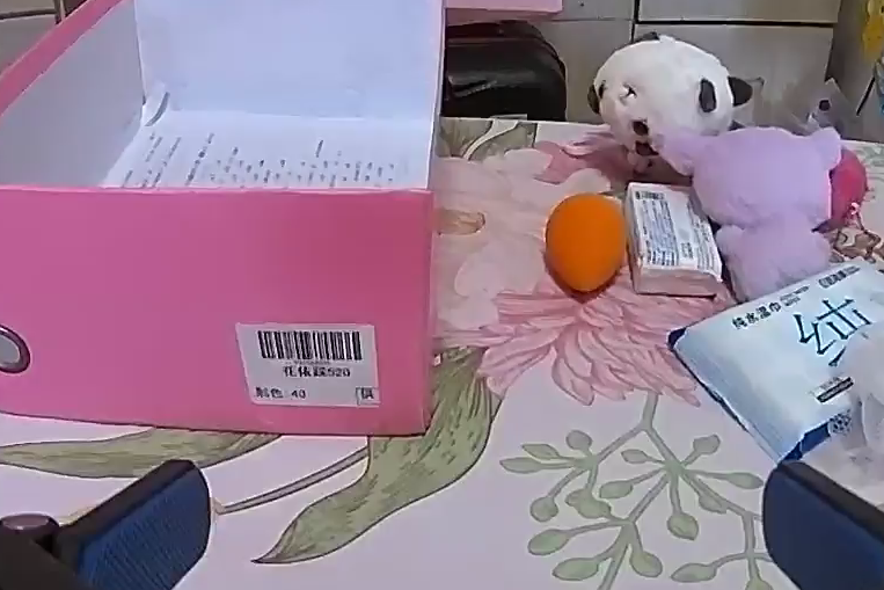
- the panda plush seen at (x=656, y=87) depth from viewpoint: 44.7 centimeters
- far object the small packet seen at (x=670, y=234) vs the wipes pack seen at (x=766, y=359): the small packet
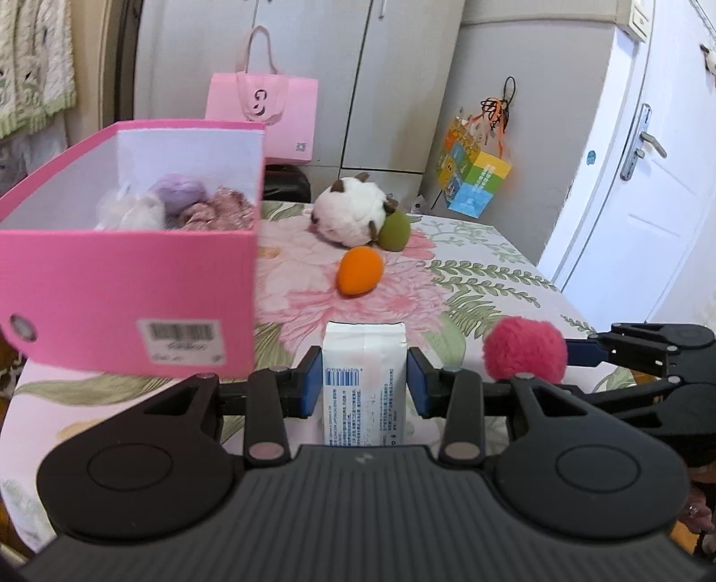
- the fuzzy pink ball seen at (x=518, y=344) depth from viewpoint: 18.2 centimeters
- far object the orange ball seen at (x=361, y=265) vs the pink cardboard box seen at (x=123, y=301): the orange ball
